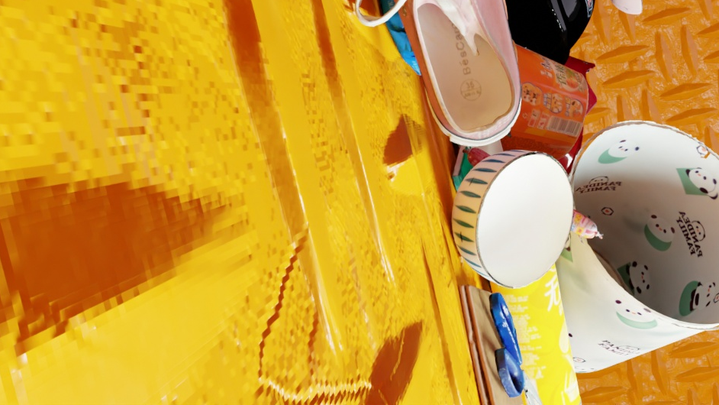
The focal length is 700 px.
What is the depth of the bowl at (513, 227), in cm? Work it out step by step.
Endpoints: (512, 150), (512, 287)
Physical span ≈ 11.9 cm
Span in pixels = 287 − 150 = 137 px
Depth = focal length × physical span / span in pixels = 700 × 11.9 / 137 = 60.8 cm
